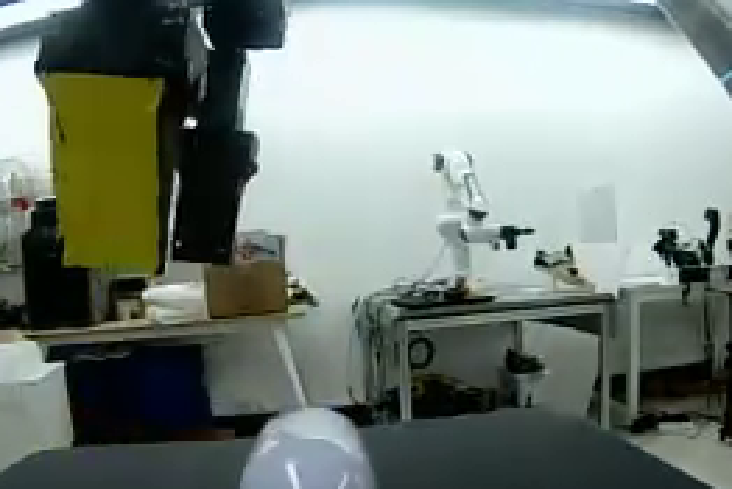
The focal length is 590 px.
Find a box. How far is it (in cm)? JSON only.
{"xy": [252, 286], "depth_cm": 251.5}
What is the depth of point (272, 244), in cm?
252.5
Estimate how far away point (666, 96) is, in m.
3.10
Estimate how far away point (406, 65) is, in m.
3.07
